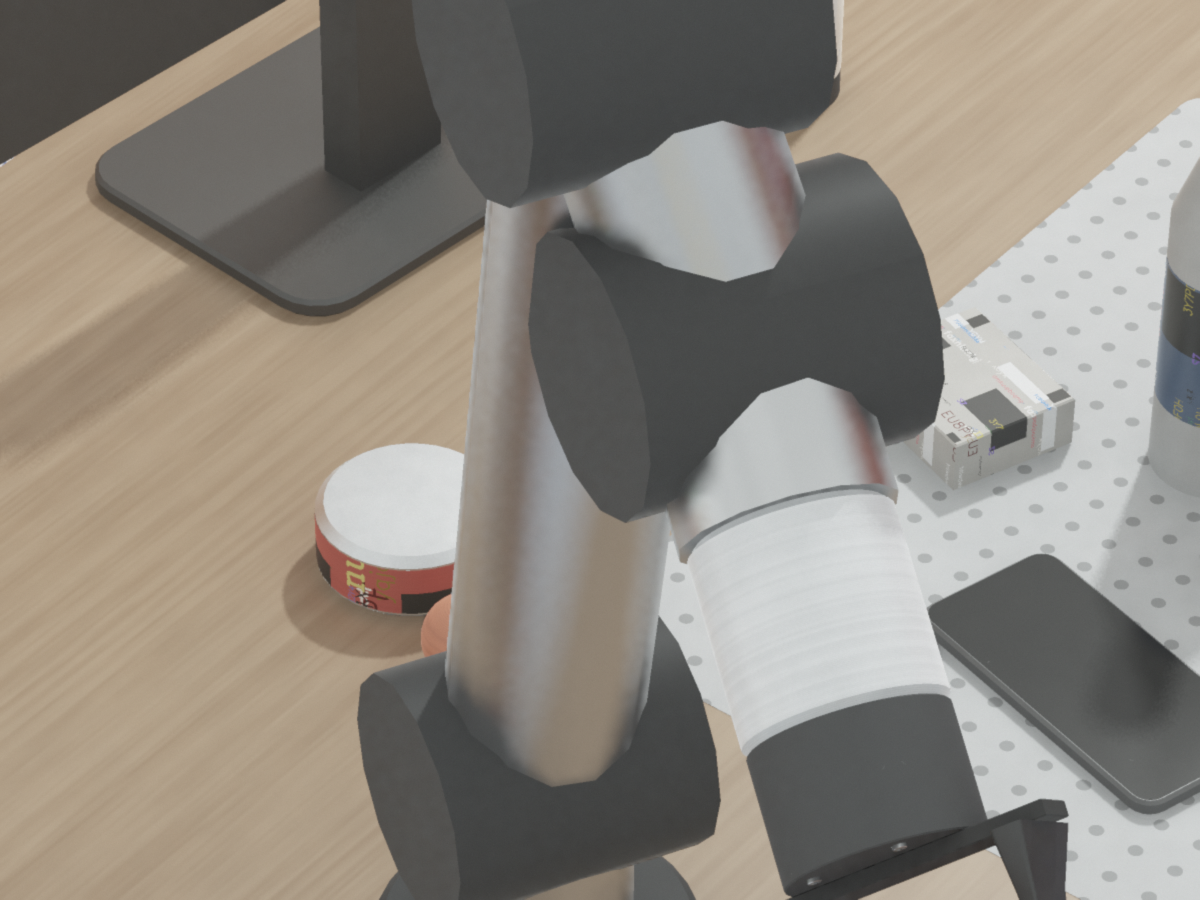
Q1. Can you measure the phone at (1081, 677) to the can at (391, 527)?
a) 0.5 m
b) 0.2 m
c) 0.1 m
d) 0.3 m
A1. d

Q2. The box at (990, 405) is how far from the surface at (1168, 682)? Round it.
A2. 0.2 m

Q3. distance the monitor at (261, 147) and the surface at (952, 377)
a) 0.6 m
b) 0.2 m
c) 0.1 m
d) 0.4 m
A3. d

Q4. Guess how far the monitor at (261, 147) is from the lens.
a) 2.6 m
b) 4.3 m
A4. a

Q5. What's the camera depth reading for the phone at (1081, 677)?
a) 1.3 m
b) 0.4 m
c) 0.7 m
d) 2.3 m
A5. d

